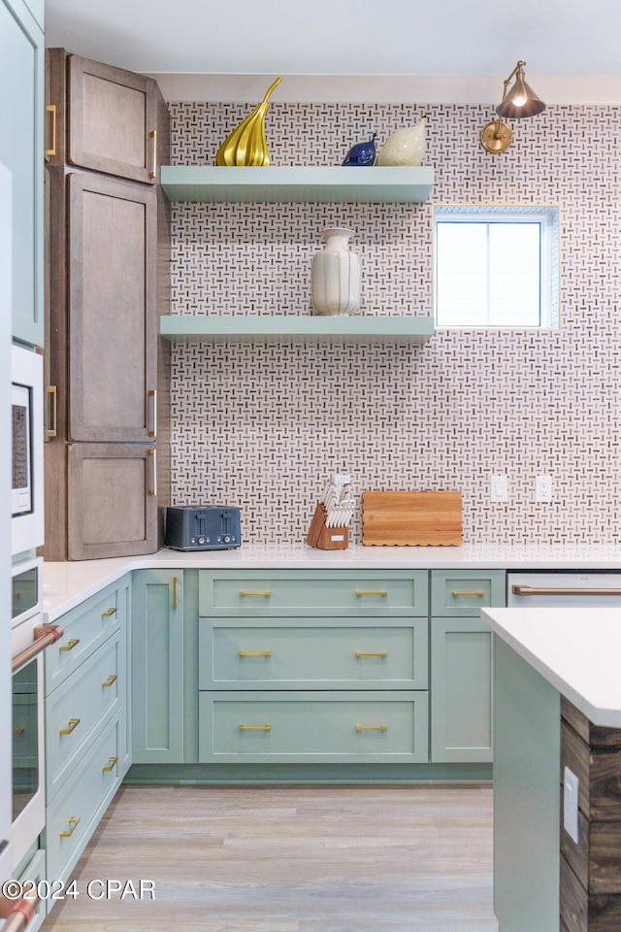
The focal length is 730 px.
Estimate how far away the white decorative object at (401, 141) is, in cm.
301.2
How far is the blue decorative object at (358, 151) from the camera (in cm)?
302.5
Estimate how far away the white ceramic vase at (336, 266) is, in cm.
299.8
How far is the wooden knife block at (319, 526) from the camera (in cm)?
299.6
